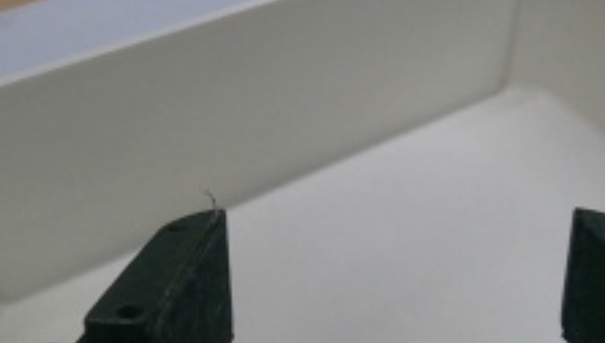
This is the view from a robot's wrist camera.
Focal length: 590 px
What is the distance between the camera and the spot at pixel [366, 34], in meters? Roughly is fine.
0.24 m
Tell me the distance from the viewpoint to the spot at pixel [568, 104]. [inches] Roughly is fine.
11 in
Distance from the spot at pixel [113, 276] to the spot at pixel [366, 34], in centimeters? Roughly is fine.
14 cm
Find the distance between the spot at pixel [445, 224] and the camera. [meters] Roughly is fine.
0.24 m
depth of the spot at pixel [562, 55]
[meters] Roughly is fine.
0.27 m
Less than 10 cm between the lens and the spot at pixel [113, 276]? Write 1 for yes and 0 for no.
0
